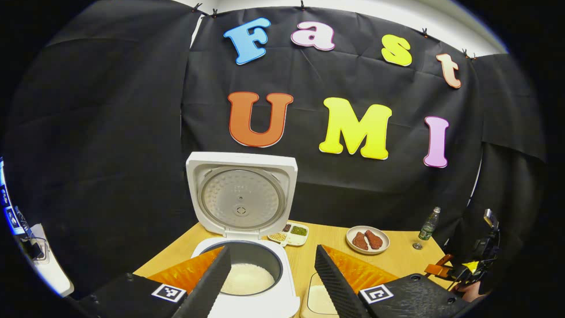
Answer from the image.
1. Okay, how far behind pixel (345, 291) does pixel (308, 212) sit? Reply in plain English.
Pixel (308, 212) is farther by 0.787 meters.
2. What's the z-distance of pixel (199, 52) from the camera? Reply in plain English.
I'd estimate 0.770 meters.
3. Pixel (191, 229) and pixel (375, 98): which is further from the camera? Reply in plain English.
Looks like pixel (375, 98).
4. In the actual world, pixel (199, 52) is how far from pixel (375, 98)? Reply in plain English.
It's about 0.950 meters.
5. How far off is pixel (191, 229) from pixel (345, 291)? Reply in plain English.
Best guess: 0.721 meters.
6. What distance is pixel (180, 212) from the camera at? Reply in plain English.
0.869 meters or so.
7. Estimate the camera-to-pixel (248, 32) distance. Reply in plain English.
That's 0.743 meters.
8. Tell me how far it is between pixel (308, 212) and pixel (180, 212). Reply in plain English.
Best guess: 0.694 meters.
